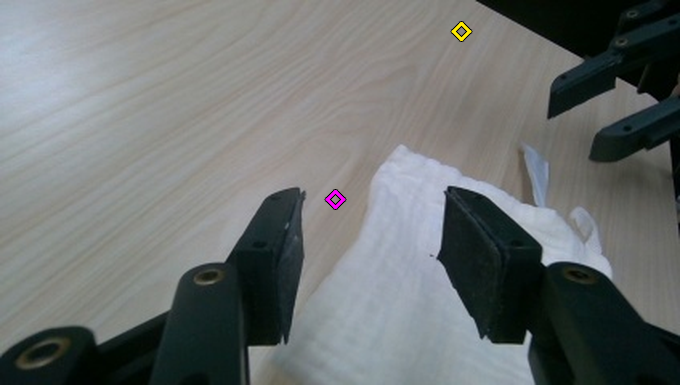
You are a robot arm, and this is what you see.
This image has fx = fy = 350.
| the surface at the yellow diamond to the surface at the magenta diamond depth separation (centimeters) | 15 |
